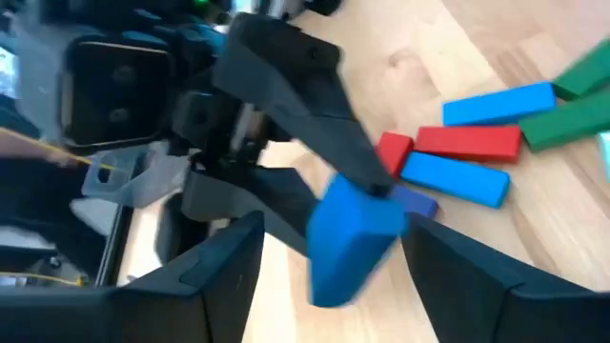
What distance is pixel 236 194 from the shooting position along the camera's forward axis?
0.458 ft

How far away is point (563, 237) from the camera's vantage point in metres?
0.194

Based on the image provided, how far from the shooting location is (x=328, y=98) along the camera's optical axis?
0.127 meters

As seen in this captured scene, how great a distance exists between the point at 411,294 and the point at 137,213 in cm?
45.1

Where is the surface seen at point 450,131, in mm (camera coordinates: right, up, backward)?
(118, 35, -253)

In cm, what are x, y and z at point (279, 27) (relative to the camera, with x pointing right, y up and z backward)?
(-1.1, 5.6, -11.7)

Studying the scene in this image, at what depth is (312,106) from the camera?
4.55 inches

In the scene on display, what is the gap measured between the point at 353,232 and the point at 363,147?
0.136ft

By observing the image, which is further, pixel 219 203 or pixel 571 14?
pixel 571 14

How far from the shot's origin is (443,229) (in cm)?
8.8

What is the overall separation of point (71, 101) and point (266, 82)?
0.072m

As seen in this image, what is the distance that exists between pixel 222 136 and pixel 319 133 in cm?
6.6

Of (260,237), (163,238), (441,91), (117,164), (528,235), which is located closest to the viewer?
(260,237)

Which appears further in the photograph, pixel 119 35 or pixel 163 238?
pixel 163 238

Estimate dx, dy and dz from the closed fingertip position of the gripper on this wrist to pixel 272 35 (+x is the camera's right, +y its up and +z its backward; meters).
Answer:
(-0.024, 0.072, -0.008)

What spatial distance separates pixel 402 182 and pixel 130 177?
469 mm

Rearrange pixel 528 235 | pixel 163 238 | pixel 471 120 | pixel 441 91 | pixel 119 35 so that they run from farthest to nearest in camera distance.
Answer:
1. pixel 441 91
2. pixel 471 120
3. pixel 528 235
4. pixel 163 238
5. pixel 119 35

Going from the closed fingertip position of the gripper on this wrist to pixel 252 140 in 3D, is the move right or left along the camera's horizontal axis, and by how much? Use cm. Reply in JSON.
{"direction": "left", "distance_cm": 3.8}

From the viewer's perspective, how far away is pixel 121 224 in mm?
491

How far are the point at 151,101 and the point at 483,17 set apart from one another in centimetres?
32.0

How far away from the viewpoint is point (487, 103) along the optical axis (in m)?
0.249

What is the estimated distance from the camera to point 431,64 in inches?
12.32

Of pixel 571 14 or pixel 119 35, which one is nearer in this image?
pixel 119 35

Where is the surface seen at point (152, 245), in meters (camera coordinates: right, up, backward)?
(-0.224, -0.101, -0.443)

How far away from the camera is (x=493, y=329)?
6.4 centimetres

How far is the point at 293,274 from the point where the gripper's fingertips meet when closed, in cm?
19.9

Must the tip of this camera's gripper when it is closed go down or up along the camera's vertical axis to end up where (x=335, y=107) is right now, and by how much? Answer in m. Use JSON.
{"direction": "up", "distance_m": 0.047}
